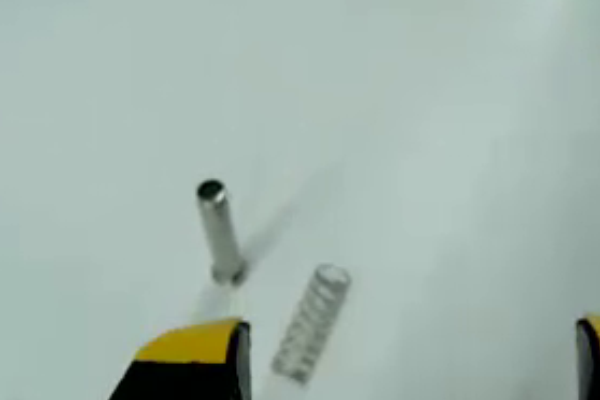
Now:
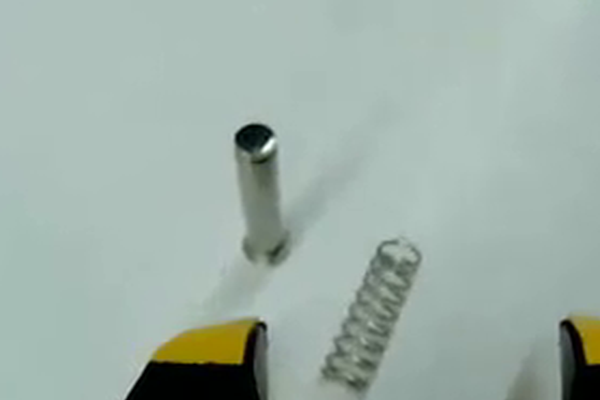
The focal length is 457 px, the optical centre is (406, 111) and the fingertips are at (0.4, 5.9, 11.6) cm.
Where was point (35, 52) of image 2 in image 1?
[29, 111]
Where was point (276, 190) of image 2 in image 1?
[231, 229]
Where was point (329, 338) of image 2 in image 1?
[277, 341]
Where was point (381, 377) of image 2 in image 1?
[319, 370]
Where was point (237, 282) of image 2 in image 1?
[209, 300]
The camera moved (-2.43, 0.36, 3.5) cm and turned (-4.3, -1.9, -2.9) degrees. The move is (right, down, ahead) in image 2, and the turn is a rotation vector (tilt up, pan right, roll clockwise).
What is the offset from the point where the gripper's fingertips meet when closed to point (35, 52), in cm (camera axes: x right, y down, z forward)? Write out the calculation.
Same point in image 1: (29, 111)
Lens distortion: too large to triangulate
Depth by eye: about 19.2 cm
Right of the camera: about -20.8 cm
Down from the camera: about -3.3 cm
Offset = (right, down, depth) - fingertips = (-20.8, -3.3, 19.2) - (0.4, 5.9, 11.6) = (-21.2, -9.2, 7.6) cm
Between the fingers? no
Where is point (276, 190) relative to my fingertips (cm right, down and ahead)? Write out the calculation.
Same point in image 1: (231, 229)
Lens distortion: too large to triangulate
Depth by eye: about 12.8 cm
Right of the camera: about -3.8 cm
Down from the camera: about 2.3 cm
Offset = (right, down, depth) - fingertips = (-3.8, 2.3, 12.8) - (0.4, 5.9, 11.6) = (-4.2, -3.6, 1.2) cm
Between the fingers? no
